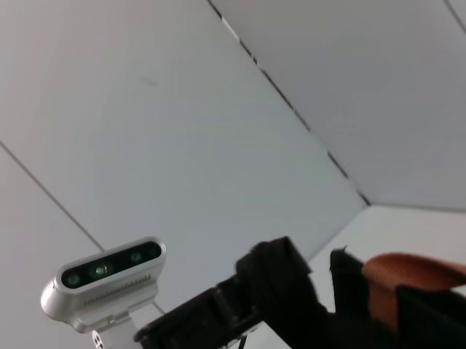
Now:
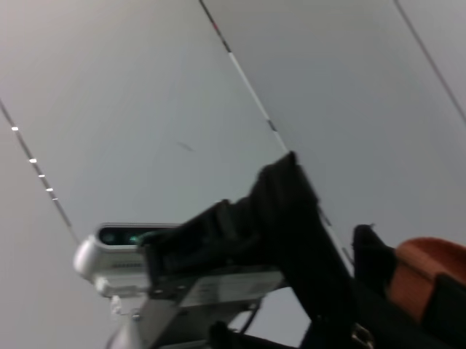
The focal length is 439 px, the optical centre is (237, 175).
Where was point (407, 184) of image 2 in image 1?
[390, 86]
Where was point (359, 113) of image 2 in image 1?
[329, 13]
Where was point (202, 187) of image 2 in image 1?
[174, 121]
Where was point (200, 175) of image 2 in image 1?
[169, 109]
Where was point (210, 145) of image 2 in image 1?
[173, 73]
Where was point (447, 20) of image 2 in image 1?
out of view
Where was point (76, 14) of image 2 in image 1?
out of view
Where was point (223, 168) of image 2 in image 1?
[192, 96]
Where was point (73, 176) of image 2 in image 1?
[32, 135]
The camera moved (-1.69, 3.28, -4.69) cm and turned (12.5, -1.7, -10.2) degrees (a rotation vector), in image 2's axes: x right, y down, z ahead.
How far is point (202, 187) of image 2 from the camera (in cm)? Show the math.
Same point in image 1: (174, 121)
Lens distortion: small
Without the rotation = (174, 121) rotated by (-12.5, 1.7, 10.2) degrees = (189, 208)
Disparity in y = 208 - 187 = 21 px
Pixels from centre = 208 - 175 = 33 px
Depth = (focal length * move down - pixels from centre * move ahead) / disparity = (439 * 3.28 - 33 * (-4.69)) / 21 = (1439.92 - (-154.77)) / 21 = 1594.69 / 21 = 75.9 cm
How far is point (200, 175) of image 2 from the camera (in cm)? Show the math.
Same point in image 1: (169, 109)
Lens distortion: small
Without the rotation = (169, 109) rotated by (-12.5, 1.7, 10.2) degrees = (187, 195)
Disparity in y = 195 - 175 = 20 px
Pixels from centre = 195 - 175 = 20 px
Depth = (focal length * move down - pixels from centre * move ahead) / disparity = (439 * 3.28 - 20 * (-4.69)) / 20 = (1439.92 - (-93.8)) / 20 = 1533.72 / 20 = 76.7 cm
